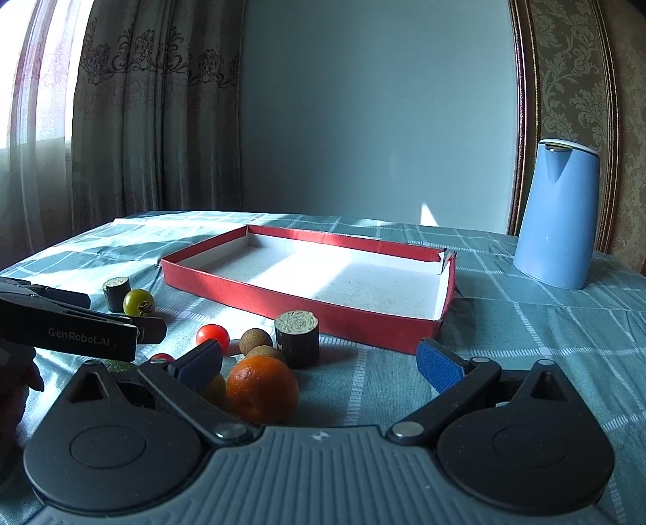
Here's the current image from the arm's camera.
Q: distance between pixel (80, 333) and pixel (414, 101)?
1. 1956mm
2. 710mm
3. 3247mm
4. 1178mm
4.
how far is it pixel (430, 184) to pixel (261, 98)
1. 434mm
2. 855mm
2.
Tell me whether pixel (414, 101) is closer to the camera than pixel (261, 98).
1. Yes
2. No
1.
